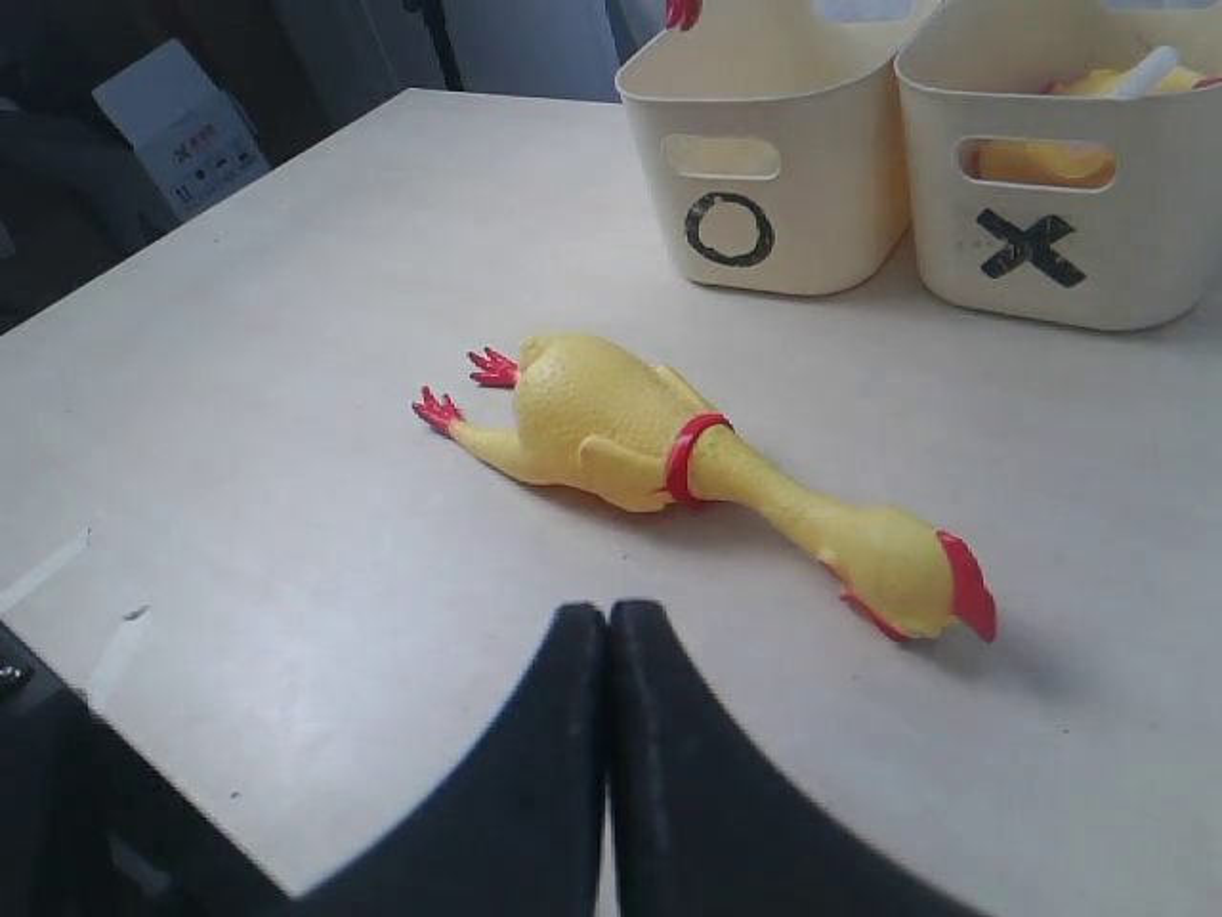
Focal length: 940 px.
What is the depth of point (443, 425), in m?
0.60
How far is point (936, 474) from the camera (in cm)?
47.9
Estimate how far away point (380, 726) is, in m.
0.45
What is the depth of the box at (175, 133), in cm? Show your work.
Real size: about 20.0 cm
Edges: (139, 159), (228, 97)
Apparent size = sqrt((228 - 139)^2 + (159 - 97)^2) = 108 px
Depth = focal length * real size / apparent size = 940 * 20.0 / 108 = 174.1 cm
